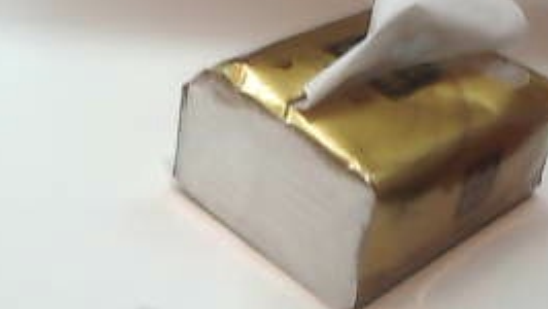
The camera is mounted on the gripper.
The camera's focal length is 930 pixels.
1. Does the gold tissue pack measure less than 9 centimetres from side to side?
no
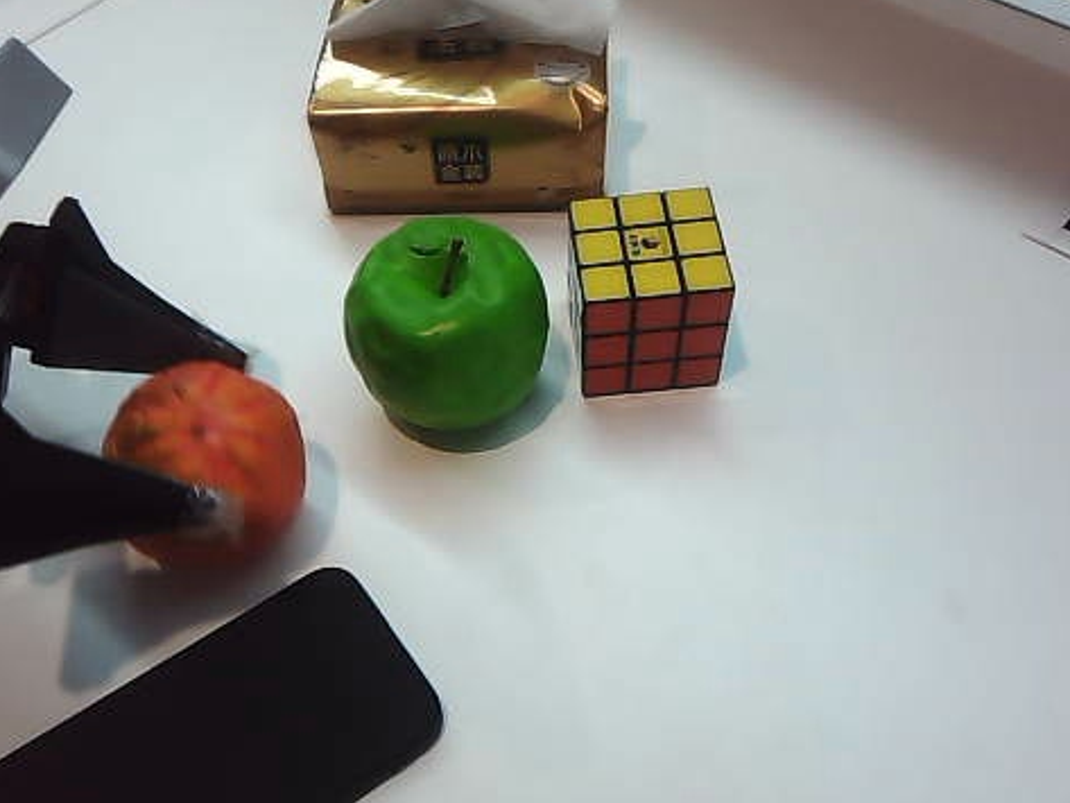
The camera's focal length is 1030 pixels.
2. Does the cube measure less than 9.5 centimetres from side to side?
yes
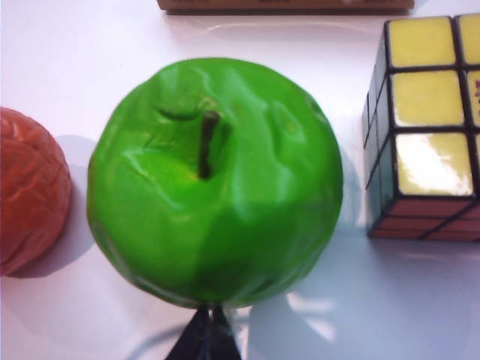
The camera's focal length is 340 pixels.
3. Does the glossy green apple measure less than 10 centimetres from side to side?
yes
